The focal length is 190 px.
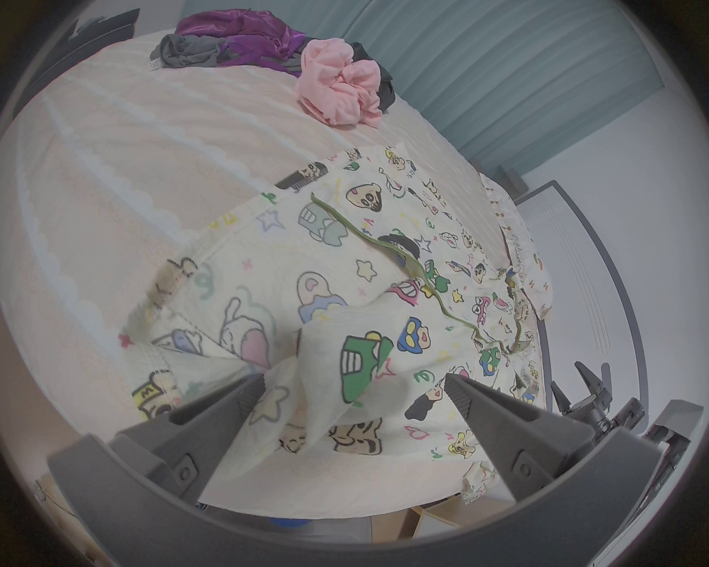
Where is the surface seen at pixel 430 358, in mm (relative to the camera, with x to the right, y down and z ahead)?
(76, 75, 173)

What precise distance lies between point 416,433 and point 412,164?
0.390 meters

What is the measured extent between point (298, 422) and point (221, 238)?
4.91 inches

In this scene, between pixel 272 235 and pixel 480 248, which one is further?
pixel 480 248

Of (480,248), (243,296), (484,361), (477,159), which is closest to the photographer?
(243,296)

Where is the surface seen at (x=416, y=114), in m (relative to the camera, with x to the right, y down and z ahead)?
(0.310, -0.836, 0.725)

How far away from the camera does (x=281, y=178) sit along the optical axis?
0.155 m

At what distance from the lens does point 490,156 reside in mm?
1146

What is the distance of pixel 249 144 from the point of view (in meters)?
0.148

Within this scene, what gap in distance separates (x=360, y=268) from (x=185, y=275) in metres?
0.132

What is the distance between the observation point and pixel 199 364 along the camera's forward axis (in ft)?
0.268

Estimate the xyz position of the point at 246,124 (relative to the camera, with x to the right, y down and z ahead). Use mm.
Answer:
(-117, -175, 154)

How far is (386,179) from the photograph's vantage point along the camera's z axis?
0.235m

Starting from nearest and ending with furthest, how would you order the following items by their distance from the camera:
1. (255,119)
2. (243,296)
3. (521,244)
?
1. (243,296)
2. (255,119)
3. (521,244)

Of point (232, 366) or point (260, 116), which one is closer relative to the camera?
point (232, 366)

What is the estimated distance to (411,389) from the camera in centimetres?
13.2

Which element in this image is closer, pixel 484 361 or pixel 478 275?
pixel 484 361

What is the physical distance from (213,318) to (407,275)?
0.575 feet

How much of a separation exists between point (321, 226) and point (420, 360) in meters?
0.151

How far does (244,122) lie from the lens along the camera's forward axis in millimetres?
154

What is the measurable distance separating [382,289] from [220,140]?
212 millimetres

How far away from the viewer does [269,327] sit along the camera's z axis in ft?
0.361

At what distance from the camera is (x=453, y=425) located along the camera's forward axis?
0.162 m
